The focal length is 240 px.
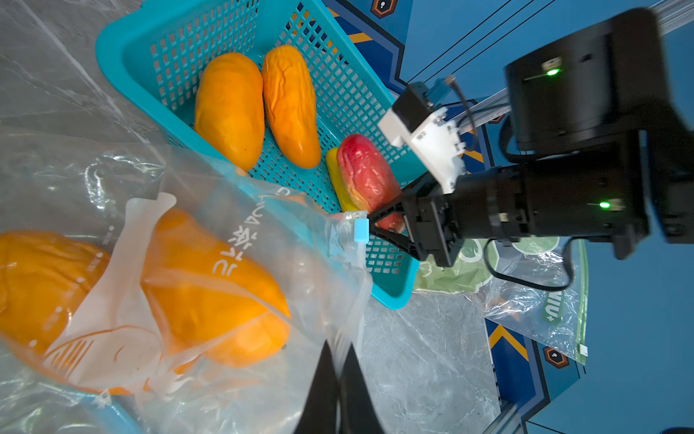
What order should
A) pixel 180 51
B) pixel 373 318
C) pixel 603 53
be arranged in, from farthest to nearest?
pixel 373 318 → pixel 180 51 → pixel 603 53

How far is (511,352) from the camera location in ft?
2.076

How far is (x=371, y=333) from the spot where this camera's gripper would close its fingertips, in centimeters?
31.5

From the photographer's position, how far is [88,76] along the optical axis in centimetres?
23.5

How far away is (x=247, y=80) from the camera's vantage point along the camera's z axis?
0.268m

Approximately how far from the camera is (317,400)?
0.065 metres

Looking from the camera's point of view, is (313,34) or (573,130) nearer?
(573,130)

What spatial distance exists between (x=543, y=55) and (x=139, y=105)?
256 mm

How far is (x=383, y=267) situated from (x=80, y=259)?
0.293 m

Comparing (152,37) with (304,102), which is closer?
(152,37)

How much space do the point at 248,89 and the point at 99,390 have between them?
0.259 meters

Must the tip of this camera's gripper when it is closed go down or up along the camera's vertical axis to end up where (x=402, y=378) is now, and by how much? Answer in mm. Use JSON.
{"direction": "down", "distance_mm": 205}

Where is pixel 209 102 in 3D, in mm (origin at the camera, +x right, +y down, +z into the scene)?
(-126, -100, 235)

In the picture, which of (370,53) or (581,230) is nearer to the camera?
(581,230)

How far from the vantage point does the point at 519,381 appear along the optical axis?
614 mm

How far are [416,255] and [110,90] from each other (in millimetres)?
345

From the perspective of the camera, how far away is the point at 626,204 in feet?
0.470

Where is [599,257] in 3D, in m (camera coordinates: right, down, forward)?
(0.561, 0.091, 0.524)

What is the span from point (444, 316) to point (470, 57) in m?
0.534

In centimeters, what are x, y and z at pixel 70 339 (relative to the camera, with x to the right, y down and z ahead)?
(-16.5, 7.3, 14.9)

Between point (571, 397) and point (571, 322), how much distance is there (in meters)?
0.304

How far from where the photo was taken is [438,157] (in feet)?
0.691

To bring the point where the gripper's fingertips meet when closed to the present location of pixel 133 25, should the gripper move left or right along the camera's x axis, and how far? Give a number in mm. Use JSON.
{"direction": "left", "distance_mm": 149}

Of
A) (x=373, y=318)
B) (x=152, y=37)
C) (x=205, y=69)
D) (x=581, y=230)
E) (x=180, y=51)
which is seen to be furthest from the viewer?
(x=373, y=318)

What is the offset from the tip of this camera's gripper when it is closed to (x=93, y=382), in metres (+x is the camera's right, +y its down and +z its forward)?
(-0.152, 0.047, 0.054)

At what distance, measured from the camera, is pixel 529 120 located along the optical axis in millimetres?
153

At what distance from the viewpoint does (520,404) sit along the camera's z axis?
24.01 inches
